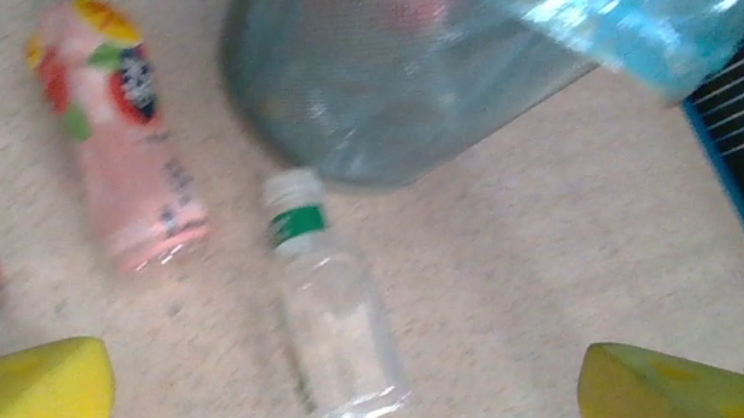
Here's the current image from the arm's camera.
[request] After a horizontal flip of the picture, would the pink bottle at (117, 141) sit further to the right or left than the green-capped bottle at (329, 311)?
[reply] right
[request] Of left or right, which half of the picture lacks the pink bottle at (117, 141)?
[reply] right
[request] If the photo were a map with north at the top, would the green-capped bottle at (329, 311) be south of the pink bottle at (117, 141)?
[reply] yes
